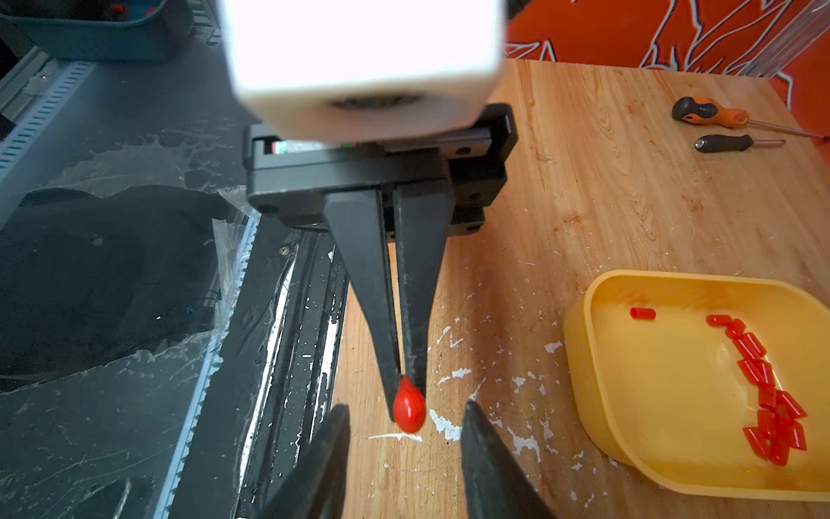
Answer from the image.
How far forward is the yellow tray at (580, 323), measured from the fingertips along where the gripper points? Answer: 154mm
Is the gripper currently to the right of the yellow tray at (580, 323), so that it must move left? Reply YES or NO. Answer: NO
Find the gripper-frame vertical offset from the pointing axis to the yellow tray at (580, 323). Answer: down: 88mm
